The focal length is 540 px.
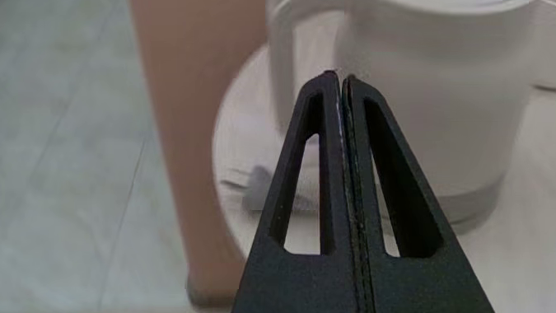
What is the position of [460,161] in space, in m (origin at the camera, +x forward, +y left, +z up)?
(0.361, -0.124, -0.003)

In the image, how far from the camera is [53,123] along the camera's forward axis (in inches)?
70.79

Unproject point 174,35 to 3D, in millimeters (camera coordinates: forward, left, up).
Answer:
(799, 156, 182)

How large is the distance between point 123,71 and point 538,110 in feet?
5.692

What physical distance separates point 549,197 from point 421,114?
17.8 cm

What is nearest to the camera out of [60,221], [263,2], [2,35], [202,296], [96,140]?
[263,2]

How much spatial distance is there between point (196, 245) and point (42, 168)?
0.743 meters

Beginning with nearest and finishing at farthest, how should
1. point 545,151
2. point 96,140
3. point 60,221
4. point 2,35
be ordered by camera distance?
point 545,151 < point 60,221 < point 96,140 < point 2,35

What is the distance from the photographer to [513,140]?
376 mm

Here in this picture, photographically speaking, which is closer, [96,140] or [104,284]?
[104,284]

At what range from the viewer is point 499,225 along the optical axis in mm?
421

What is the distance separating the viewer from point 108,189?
1.557 m

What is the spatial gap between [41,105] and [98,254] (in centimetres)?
75.1

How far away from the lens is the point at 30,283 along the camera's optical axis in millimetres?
1330

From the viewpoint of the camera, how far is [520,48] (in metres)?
0.327

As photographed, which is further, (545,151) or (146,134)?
(146,134)

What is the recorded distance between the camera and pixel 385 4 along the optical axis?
314mm

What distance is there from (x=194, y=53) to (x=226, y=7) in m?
0.097

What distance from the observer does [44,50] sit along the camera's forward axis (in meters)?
2.154

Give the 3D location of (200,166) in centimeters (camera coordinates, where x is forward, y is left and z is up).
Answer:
(98.5, 14.1, -1.7)

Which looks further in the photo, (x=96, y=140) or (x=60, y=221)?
(x=96, y=140)

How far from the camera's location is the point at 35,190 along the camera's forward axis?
1.562 meters

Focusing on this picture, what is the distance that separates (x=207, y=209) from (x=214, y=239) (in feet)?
0.304
